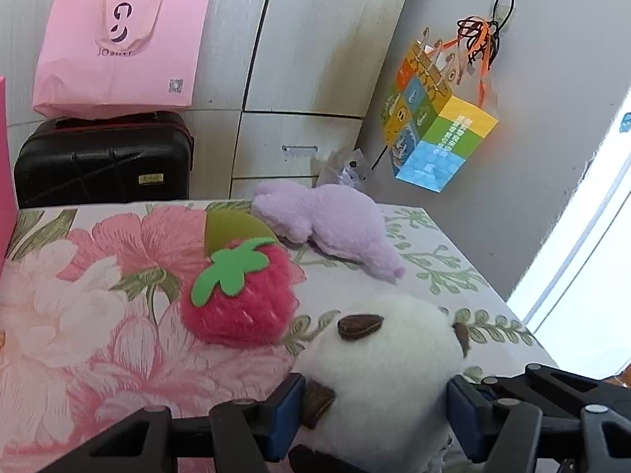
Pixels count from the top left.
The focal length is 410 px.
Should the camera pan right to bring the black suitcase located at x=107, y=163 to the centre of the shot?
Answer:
no
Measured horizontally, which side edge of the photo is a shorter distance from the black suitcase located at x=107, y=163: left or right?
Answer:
left
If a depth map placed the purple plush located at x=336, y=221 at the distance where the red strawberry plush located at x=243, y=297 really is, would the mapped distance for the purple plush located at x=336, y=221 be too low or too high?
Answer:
too low
